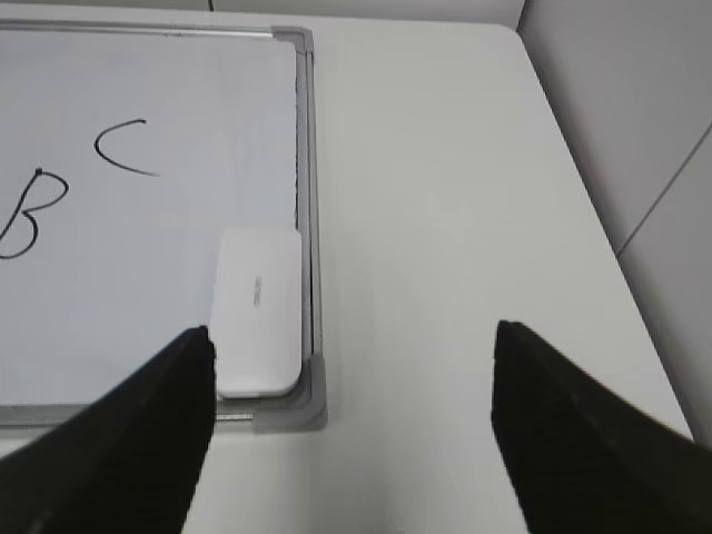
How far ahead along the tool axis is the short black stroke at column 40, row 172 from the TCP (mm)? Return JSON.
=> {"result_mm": 352}
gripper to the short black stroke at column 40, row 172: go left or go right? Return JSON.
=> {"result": "left"}
